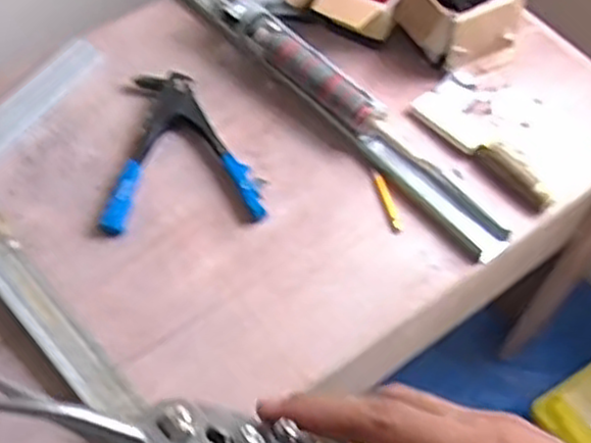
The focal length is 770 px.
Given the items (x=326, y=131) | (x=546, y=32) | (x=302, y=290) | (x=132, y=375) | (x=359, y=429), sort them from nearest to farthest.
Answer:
(x=359, y=429) → (x=132, y=375) → (x=302, y=290) → (x=326, y=131) → (x=546, y=32)

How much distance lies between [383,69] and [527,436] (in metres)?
0.861

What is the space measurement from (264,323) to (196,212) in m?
0.168

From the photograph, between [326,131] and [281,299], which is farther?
[326,131]

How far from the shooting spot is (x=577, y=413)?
1.381 meters

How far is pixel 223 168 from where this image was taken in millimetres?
970

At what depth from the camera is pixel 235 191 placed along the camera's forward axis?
37.32 inches

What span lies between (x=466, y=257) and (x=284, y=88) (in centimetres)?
34.0

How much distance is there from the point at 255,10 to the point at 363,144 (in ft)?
0.828

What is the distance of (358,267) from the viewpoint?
916 mm

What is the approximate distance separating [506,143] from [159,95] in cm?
46.6

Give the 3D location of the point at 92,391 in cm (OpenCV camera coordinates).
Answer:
(-21.1, 17.6, 79.2)

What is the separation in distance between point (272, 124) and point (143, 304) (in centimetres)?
30.7

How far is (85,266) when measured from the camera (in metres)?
0.884

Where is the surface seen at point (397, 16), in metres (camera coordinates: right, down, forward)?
(0.139, -0.279, 1.055)

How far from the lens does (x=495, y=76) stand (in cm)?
107.6

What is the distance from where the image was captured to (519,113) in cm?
105.4

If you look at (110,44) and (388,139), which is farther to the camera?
(110,44)

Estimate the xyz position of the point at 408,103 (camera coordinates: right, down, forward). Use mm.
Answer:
(154, -161, 1056)

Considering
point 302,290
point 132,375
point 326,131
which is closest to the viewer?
point 132,375

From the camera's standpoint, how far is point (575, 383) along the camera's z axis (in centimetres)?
140.9

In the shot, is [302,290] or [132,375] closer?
[132,375]

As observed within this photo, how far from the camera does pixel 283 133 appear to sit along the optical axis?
1020 millimetres
